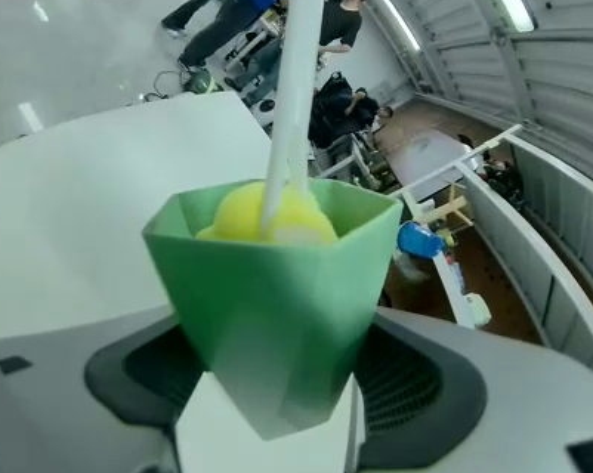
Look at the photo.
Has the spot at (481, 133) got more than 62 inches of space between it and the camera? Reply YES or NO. YES
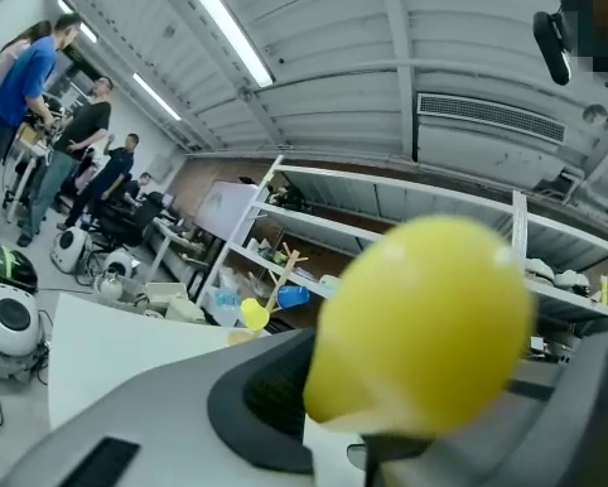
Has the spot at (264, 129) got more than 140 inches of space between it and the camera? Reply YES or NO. NO
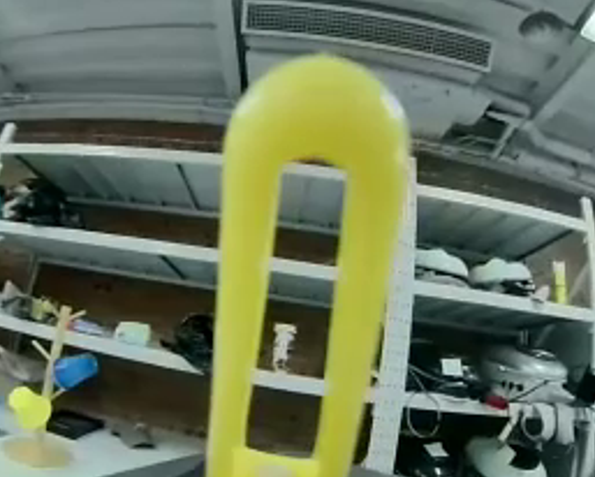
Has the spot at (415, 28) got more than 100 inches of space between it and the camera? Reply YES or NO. NO
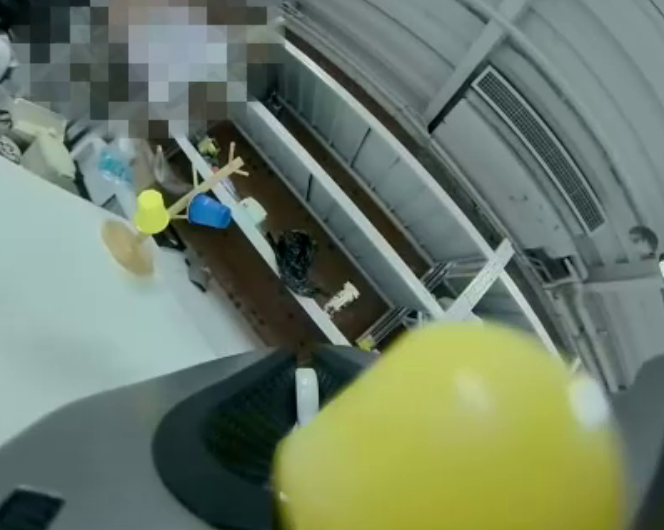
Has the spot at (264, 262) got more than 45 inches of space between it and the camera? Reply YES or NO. YES
